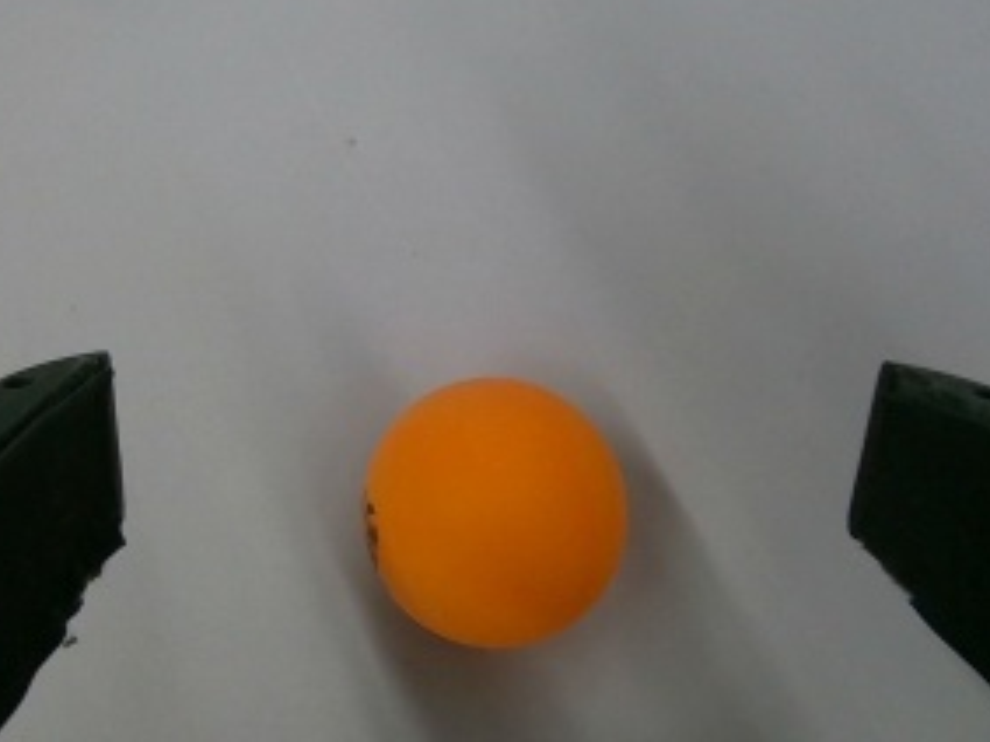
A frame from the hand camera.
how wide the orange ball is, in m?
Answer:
0.037
